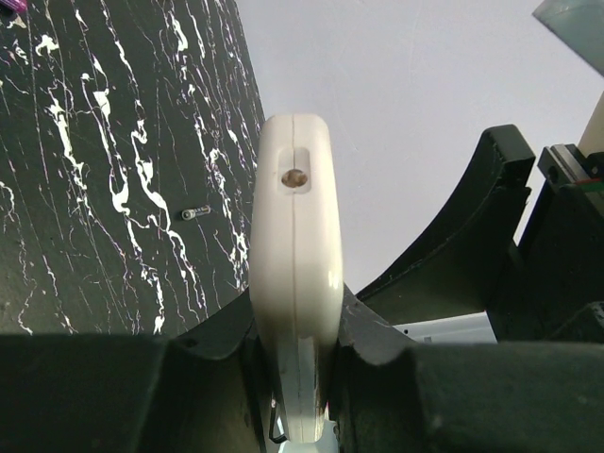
camera range gap pixel (386,237) over pixel (245,182): 8.9 inches
pixel (78,53) camera distance: 10.3 inches
pixel (313,377) depth value: 3.1 inches
pixel (176,41) depth: 16.0 inches
distance pixel (386,237) to pixel (556,370): 29.0 inches
distance camera to pixel (402,339): 3.2 inches
camera-to-pixel (556,370) distance: 1.3 inches
